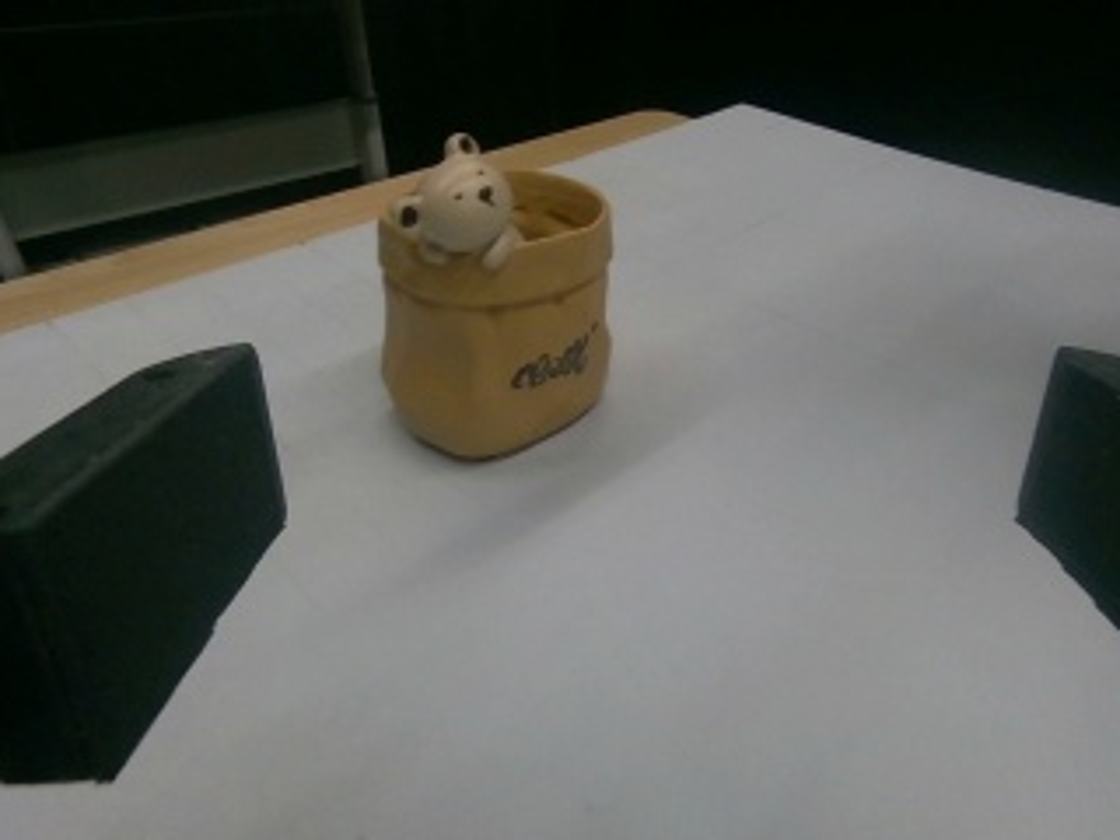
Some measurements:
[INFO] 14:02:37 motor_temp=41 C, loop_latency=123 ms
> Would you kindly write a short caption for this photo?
A little bear peeks out of a tan pot on a table.
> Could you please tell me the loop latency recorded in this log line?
The recorded loop latency is 123 ms.
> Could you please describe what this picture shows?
A tan sack-shaped pot with a small cream bear peeking over its rim stands on a white-covered table, with two dark gripper jaws at the sides of the view.
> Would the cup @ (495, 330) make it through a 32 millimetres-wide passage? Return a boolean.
false
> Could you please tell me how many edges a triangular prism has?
A triangular prism has nine edges.
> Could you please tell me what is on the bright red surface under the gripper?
The surface is actually white.
